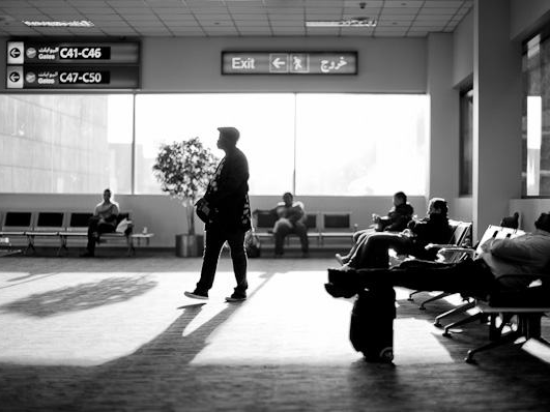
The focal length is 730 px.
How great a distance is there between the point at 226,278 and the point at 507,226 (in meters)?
3.90

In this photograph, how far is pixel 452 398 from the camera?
356cm

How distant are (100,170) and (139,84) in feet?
6.51

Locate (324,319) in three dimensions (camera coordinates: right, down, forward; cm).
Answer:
(41, 94, 608)

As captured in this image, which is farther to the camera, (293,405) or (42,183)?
(42,183)

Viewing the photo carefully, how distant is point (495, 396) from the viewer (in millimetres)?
3599

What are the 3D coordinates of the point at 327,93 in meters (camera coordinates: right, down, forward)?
(1.03, -2.20, 14.35)

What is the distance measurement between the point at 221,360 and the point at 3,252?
10611 millimetres

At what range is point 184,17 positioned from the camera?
12.6m

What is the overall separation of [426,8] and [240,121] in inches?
180

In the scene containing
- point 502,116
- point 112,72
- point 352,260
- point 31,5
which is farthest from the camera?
point 112,72

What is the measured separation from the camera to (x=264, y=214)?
13891 mm

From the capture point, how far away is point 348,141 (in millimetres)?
14887

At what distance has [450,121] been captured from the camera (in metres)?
13.5

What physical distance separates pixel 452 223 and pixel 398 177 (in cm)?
710

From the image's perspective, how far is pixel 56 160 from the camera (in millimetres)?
15017

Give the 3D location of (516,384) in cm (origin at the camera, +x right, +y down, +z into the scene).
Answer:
(127, 94, 386)

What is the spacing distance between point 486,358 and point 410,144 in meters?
10.5

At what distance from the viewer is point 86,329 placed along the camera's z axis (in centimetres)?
546

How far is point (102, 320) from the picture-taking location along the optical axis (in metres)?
5.91

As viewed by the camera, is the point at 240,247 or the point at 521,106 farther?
the point at 521,106

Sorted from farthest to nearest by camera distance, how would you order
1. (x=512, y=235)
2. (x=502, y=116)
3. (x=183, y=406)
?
(x=502, y=116) > (x=512, y=235) > (x=183, y=406)

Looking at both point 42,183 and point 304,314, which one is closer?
point 304,314
